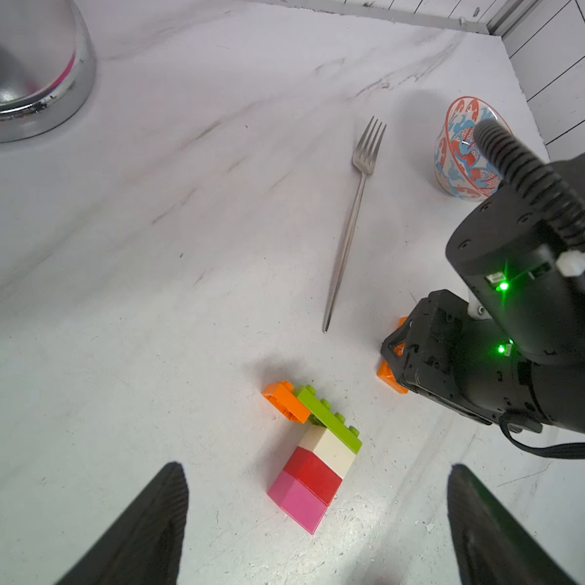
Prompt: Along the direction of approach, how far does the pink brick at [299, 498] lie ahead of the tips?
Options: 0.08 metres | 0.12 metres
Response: 0.08 metres

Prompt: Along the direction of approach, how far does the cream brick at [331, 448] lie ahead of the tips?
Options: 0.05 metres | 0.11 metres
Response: 0.11 metres

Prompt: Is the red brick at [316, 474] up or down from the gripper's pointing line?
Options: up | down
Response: down

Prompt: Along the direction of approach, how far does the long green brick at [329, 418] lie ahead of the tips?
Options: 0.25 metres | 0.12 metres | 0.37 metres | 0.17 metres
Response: 0.12 metres

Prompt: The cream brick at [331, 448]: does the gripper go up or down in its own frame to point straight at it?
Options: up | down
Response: down

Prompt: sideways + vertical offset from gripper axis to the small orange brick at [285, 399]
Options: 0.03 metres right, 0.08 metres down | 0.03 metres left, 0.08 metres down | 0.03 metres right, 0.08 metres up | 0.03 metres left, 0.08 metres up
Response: 0.03 metres left, 0.08 metres down

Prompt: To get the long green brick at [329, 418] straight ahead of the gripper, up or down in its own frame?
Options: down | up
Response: down

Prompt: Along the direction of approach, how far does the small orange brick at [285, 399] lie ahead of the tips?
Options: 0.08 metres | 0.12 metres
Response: 0.12 metres

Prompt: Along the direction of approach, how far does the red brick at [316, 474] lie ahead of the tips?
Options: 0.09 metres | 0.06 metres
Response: 0.09 metres

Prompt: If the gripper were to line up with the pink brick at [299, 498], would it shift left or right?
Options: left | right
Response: left

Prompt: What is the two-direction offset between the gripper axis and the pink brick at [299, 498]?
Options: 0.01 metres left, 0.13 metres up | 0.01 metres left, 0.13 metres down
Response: 0.01 metres left, 0.13 metres down

